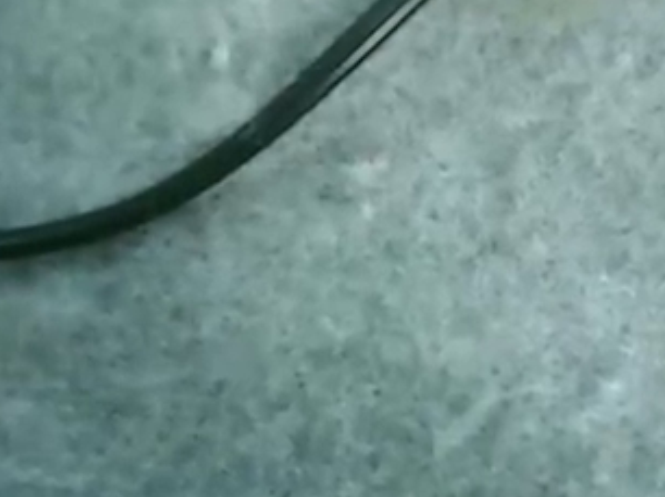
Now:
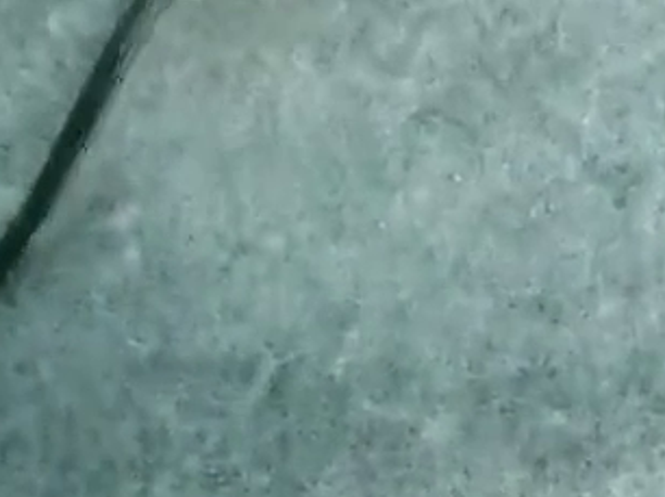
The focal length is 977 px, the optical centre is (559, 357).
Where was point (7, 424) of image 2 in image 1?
[133, 379]
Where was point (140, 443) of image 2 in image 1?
[293, 448]
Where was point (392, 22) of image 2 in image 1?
out of view
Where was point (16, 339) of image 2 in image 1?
[182, 277]
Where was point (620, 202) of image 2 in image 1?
out of view
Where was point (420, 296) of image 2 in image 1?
out of view
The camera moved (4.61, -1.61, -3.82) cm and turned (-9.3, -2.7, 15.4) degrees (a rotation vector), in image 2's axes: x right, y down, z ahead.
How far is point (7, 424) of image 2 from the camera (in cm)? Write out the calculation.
In image 1: (133, 379)
Lens distortion: small
With the camera's turn undone = (133, 379) rotated by (9.3, 2.7, -15.4) degrees = (186, 327)
Shift in x = 186 - 7 = 179 px
Pixels from centre = 186 - 559 = -373 px
Depth = (focal length * move right - pixels from centre * move ahead) / shift = (977 * 4.61 - (-373) * (-3.82)) / 179 = (4503.97 - 1424.86) / 179 = 3079.11 / 179 = 17.2 cm
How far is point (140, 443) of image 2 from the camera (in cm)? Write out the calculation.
In image 1: (293, 448)
Lens distortion: small
With the camera's turn undone = (293, 448) rotated by (9.3, 2.7, -15.4) degrees = (355, 351)
Shift in x = 355 - 140 = 215 px
Pixels from centre = 355 - 559 = -204 px
Depth = (focal length * move right - pixels from centre * move ahead) / shift = (977 * 4.61 - (-204) * (-3.82)) / 215 = (4503.97 - 779.28) / 215 = 3724.69 / 215 = 17.3 cm
